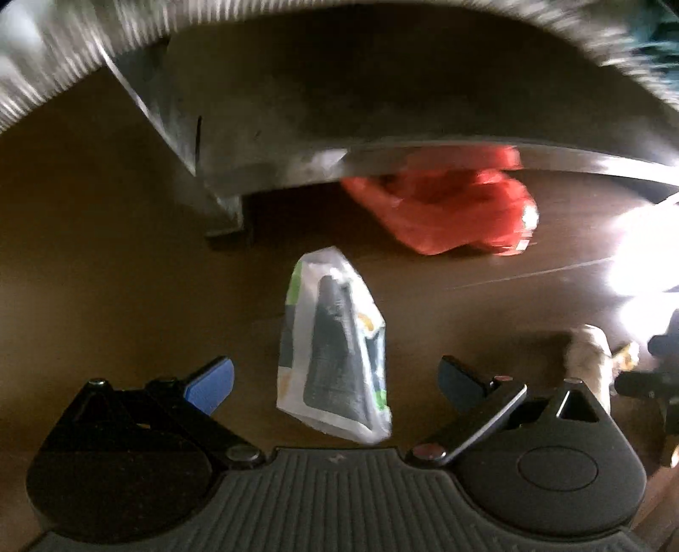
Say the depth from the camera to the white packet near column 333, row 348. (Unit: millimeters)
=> It's roughly 170 millimeters from the lens.
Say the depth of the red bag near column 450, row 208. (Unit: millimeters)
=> It's roughly 192 millimeters from the lens.
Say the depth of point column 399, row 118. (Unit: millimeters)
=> It's roughly 130 millimeters from the lens.
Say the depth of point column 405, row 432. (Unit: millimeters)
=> It's roughly 219 millimeters from the lens.
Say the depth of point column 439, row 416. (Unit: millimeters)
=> It's roughly 222 millimeters from the lens.
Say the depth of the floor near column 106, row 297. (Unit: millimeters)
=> It's roughly 215 millimeters from the lens.
